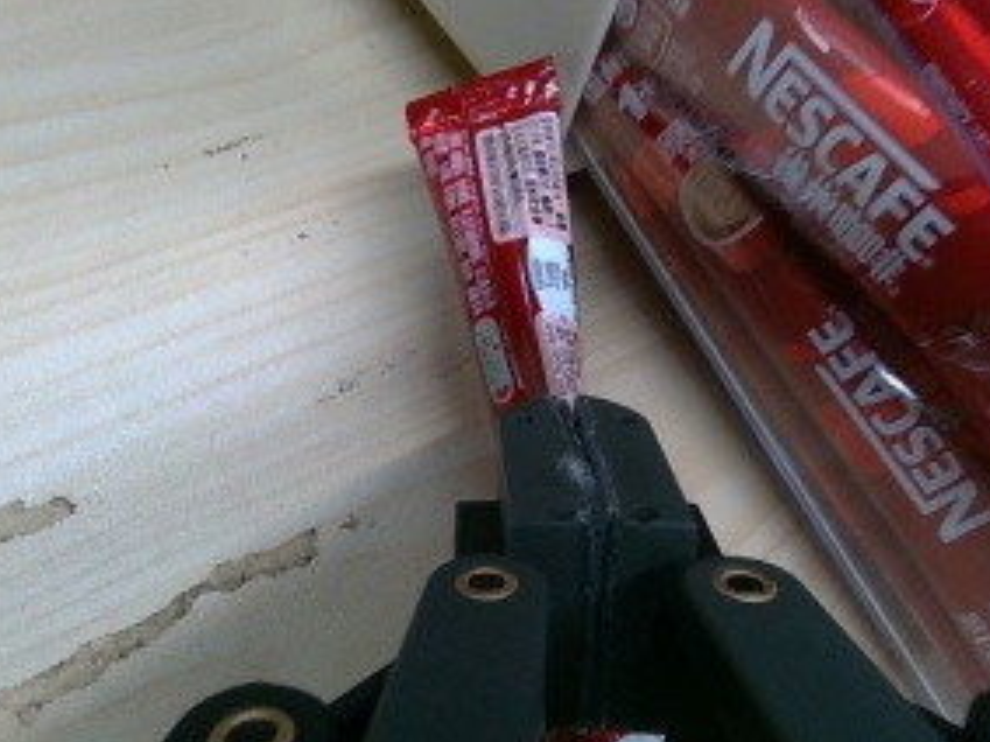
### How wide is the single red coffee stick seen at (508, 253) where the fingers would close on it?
I'd estimate 1.7 cm.

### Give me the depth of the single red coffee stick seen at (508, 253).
I'd say 10.2 cm.

